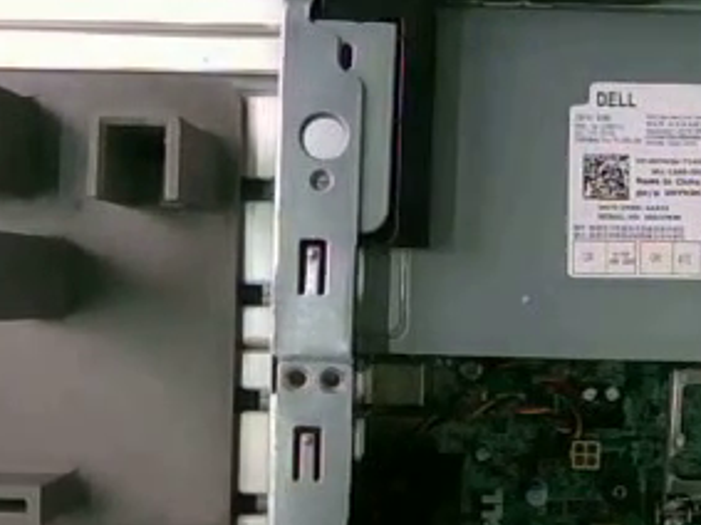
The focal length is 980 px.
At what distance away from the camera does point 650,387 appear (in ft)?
1.120

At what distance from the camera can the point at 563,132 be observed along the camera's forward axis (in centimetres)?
21.0

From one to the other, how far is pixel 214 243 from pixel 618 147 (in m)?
0.204

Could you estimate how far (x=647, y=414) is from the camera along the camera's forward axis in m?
0.341

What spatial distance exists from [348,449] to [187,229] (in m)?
0.197

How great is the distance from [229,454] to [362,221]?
197 millimetres

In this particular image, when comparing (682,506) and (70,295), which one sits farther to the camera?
(70,295)

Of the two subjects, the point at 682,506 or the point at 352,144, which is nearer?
the point at 352,144

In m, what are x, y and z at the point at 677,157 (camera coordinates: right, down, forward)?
(0.071, -0.023, 0.207)

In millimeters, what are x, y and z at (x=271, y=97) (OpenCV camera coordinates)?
(-29, -62, 384)

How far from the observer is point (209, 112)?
38.3 centimetres

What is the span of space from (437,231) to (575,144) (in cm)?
3.6

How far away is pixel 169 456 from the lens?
1.248 ft

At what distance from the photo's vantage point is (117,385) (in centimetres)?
38.4

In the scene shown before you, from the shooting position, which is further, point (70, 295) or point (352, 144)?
point (70, 295)

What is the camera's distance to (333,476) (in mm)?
201

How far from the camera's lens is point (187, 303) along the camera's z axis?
38.1 cm
